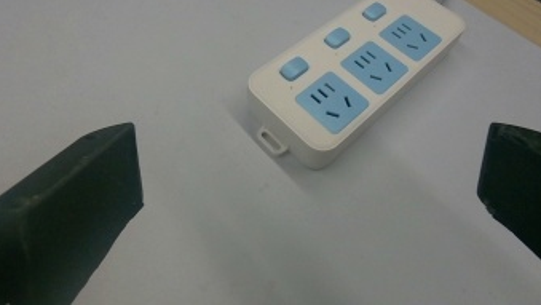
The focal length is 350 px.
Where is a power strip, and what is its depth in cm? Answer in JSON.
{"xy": [323, 90], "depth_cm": 21.3}
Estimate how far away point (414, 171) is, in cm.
22.0
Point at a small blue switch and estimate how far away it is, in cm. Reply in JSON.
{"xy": [296, 67], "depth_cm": 21.9}
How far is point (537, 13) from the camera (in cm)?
34.3
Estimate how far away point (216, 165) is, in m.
0.21
